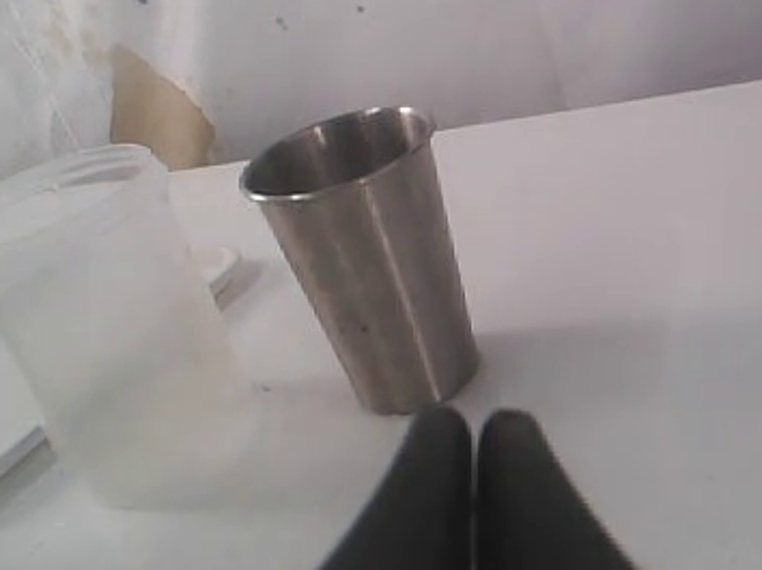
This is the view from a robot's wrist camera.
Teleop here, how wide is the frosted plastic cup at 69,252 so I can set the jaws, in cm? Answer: ~9.2 cm
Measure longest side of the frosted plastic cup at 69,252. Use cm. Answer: ~15.5 cm
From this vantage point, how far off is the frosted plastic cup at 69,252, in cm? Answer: ~40.8 cm
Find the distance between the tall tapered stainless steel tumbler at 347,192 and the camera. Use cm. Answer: ~41.4 cm
